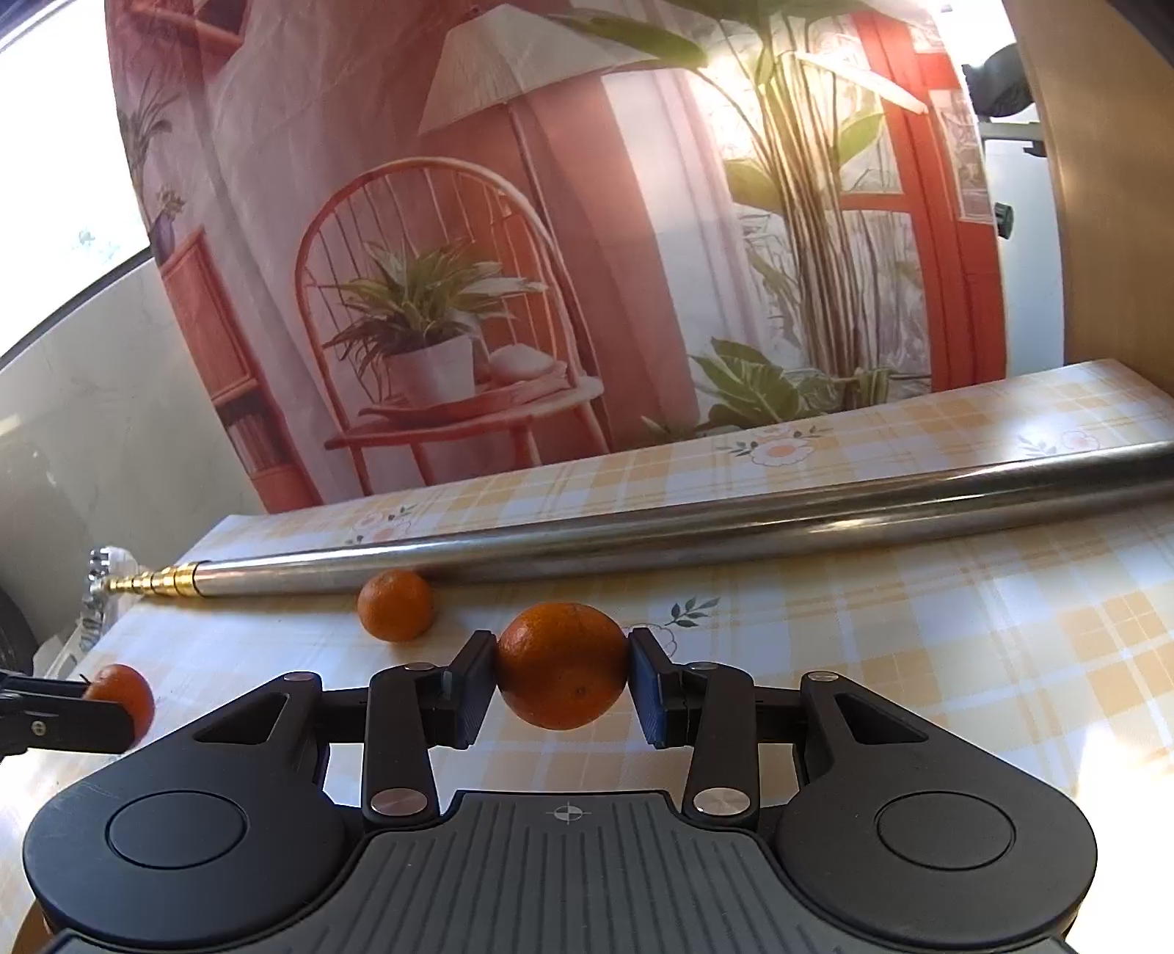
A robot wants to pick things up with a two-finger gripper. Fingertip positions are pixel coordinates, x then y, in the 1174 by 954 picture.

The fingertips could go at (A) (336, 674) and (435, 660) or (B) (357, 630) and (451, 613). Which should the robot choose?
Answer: B

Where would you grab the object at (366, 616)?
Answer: [[357, 622], [458, 615]]

